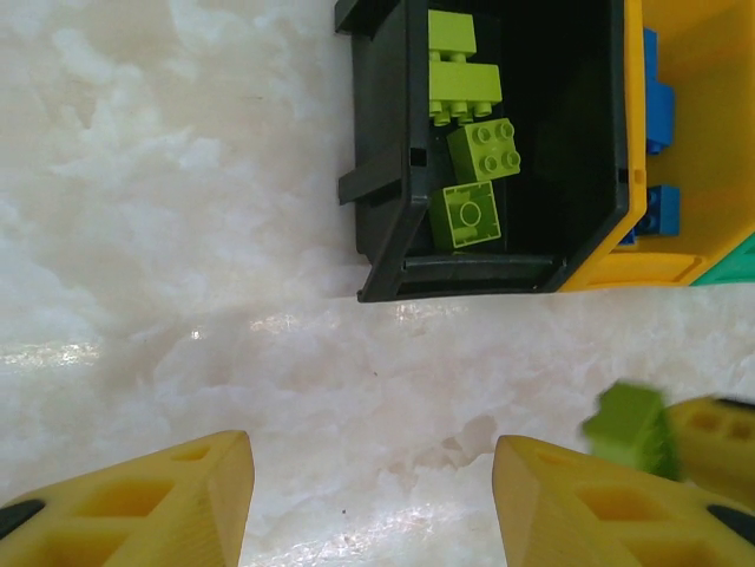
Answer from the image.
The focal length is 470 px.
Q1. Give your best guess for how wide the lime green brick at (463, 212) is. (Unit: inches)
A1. 1.4 inches.

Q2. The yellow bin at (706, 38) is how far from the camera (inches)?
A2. 11.2 inches.

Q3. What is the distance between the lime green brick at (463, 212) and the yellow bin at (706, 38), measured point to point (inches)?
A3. 7.7 inches.

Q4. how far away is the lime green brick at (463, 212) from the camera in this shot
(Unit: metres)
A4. 0.255 metres.

